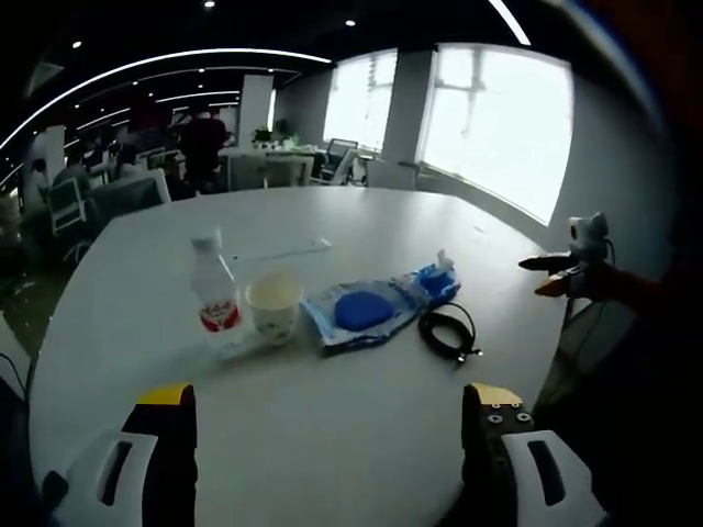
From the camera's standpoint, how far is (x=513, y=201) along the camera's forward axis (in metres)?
1.790

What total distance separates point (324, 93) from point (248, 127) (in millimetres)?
1842

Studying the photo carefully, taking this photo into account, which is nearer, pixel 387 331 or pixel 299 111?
pixel 387 331

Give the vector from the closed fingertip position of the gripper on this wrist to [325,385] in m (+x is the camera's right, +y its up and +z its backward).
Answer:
(-0.022, -0.087, -0.145)

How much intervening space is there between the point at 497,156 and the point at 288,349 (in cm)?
258.6

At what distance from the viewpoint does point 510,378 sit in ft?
0.920

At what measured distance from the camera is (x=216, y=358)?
0.276m

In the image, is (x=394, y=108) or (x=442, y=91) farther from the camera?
(x=394, y=108)

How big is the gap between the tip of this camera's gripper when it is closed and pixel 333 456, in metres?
0.161

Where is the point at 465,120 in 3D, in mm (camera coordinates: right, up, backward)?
(1347, 1756, -1919)

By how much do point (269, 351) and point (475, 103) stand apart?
113.02 inches

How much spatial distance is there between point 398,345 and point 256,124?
18.240ft

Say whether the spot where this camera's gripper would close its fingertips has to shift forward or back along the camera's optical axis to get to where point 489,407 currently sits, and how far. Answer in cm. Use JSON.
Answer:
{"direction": "back", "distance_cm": 5.2}

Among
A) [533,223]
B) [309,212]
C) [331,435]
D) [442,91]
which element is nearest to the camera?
[331,435]

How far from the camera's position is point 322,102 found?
3.724 m

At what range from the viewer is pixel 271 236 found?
55.1 centimetres

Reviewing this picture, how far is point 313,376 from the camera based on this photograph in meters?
0.279

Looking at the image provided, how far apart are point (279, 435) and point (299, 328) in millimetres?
164

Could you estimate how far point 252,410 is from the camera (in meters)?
0.228

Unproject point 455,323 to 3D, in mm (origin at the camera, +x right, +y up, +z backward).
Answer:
(191, -82, -368)

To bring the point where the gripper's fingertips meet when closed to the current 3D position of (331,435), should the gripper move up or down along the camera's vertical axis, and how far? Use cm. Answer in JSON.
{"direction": "down", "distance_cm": 12.8}

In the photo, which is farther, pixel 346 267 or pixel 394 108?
pixel 394 108

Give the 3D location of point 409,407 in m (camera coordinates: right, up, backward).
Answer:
(0.080, -0.164, -0.250)

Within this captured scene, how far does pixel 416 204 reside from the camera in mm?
877

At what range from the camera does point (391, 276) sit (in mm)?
468

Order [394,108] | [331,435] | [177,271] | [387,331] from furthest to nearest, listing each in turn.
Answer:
[394,108], [177,271], [387,331], [331,435]

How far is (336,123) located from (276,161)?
3.391 metres
